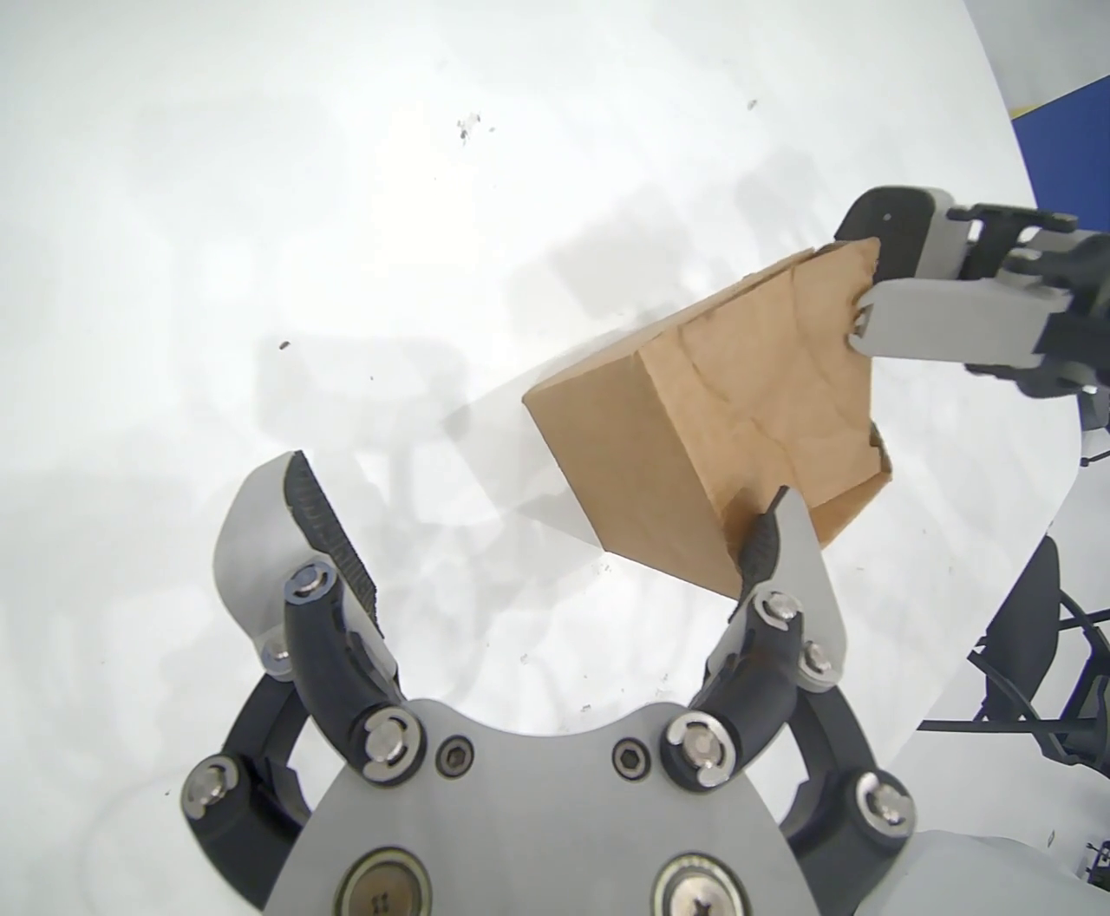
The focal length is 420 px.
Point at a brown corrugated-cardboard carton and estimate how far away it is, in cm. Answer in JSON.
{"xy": [676, 434], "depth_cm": 10.4}
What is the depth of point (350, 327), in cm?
14.8
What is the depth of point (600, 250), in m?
0.186
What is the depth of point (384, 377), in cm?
15.3
